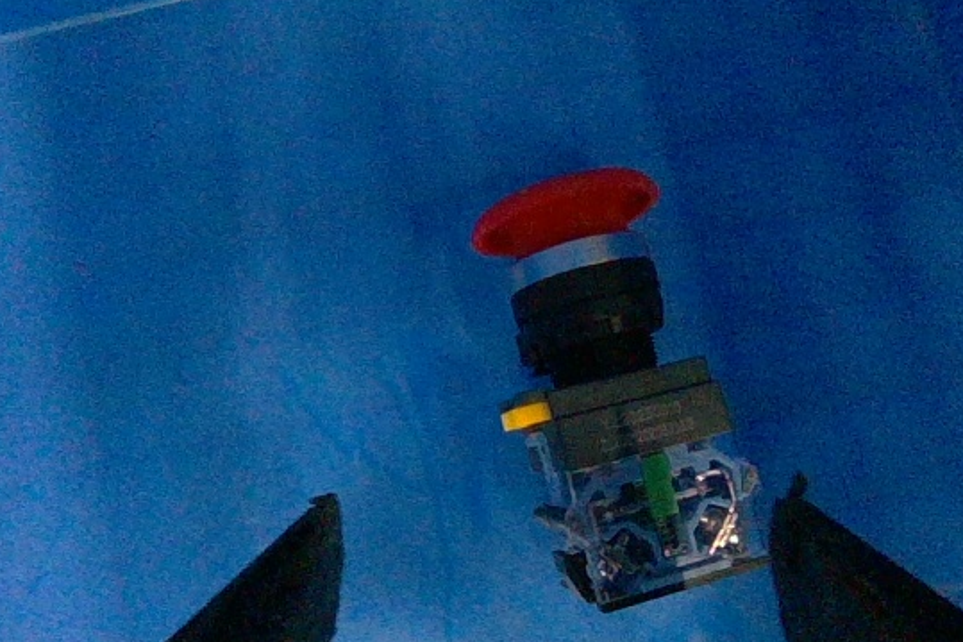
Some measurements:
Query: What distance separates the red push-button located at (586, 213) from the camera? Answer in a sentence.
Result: The red push-button located at (586, 213) is at a depth of 5.8 in.
